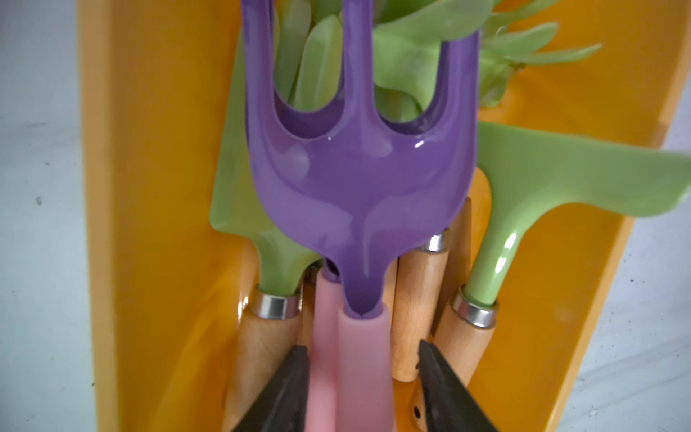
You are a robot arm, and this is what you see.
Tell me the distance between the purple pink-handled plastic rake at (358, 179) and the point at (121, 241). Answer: approx. 6.1 cm
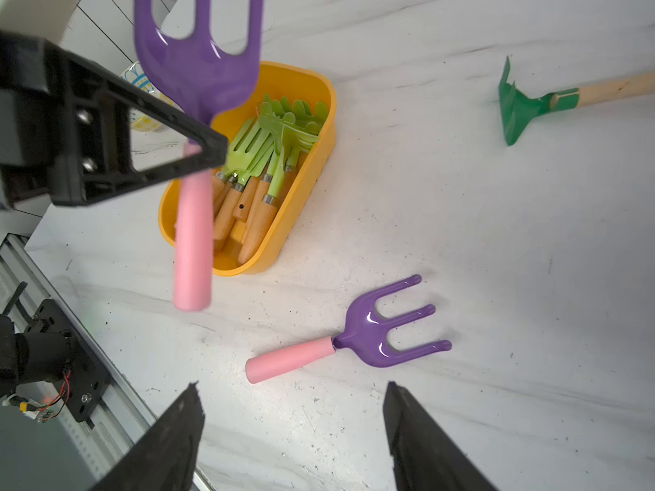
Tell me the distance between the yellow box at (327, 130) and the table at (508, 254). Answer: approx. 21.8 cm
